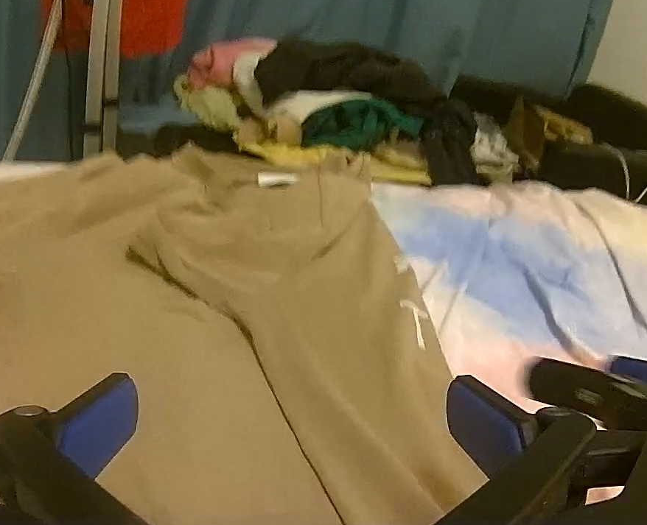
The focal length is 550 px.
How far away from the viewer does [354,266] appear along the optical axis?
47.6 cm

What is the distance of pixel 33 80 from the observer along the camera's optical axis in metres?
0.963

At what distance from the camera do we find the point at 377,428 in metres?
0.331

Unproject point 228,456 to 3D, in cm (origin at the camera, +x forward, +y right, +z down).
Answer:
(29.8, -5.3, 11.2)

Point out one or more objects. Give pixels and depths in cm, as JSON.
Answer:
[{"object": "garment steamer stand", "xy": [101, 18], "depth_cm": 89.6}, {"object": "tan T-shirt", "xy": [200, 312], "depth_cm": 38.5}]

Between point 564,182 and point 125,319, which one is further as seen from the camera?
point 564,182

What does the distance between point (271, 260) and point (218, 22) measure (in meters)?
1.247

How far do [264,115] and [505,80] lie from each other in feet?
3.463

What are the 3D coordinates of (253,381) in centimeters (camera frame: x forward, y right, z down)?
(34.6, -4.5, 7.7)

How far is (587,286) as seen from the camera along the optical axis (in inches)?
22.33

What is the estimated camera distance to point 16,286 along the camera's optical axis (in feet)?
1.175

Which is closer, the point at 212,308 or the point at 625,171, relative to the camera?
the point at 212,308

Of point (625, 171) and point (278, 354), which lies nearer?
point (278, 354)

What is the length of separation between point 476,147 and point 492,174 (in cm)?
12.2

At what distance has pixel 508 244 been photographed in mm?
606

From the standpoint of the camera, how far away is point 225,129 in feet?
4.308

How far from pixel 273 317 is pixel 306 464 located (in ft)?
0.404

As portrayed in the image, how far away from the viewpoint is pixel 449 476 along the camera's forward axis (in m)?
0.307
